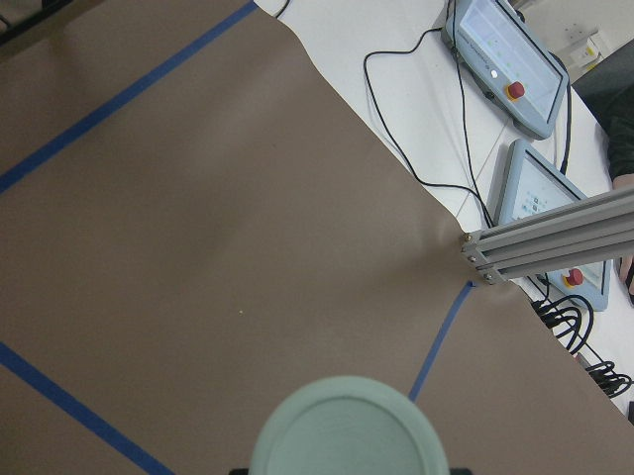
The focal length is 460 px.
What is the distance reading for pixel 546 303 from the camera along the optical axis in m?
0.787

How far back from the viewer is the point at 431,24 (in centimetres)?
83.4

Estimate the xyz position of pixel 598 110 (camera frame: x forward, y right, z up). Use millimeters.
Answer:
(1199, 738, 339)

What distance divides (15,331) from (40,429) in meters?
0.069

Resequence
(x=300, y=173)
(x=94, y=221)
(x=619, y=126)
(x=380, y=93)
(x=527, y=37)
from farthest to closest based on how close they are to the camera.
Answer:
(x=619, y=126), (x=527, y=37), (x=380, y=93), (x=300, y=173), (x=94, y=221)

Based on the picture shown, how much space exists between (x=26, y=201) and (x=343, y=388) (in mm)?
285

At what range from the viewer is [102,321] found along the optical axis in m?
0.345

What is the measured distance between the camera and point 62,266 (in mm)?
340

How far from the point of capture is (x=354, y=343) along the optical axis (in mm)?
454

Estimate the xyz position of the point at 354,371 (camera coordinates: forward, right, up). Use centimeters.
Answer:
(44.5, 3.6, -12.8)

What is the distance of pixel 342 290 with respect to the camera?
0.462 metres

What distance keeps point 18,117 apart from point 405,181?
1.273 ft

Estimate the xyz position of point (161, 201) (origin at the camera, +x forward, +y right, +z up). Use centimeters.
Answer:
(39.0, -13.1, 3.2)

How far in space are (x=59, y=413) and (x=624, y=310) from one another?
1.007 meters

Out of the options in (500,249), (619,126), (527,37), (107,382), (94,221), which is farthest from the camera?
(619,126)

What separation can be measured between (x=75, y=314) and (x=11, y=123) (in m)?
0.153

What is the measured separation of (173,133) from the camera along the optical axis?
1.347ft

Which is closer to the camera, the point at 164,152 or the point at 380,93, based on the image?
the point at 164,152

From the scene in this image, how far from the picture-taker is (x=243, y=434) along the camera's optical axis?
1.239 ft

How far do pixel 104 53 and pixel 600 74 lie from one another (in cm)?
130.7

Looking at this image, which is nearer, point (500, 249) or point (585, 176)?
point (500, 249)

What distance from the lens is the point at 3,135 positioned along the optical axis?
13.41 inches

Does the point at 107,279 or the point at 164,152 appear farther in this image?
the point at 164,152
